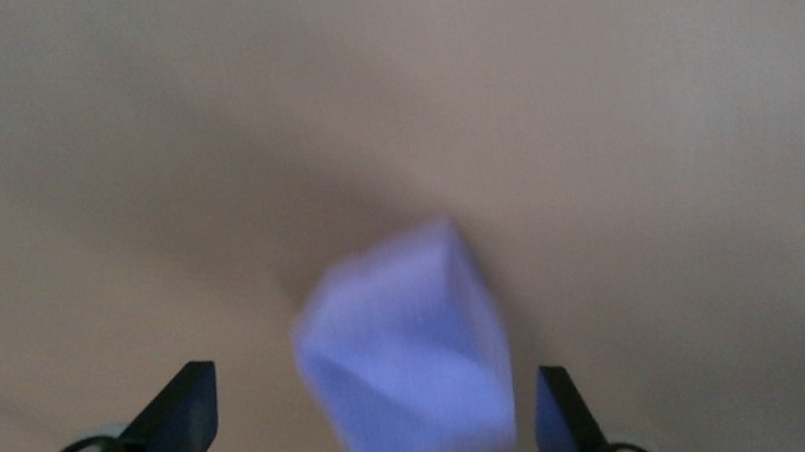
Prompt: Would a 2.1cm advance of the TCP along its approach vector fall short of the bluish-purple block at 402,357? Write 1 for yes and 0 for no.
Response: 0

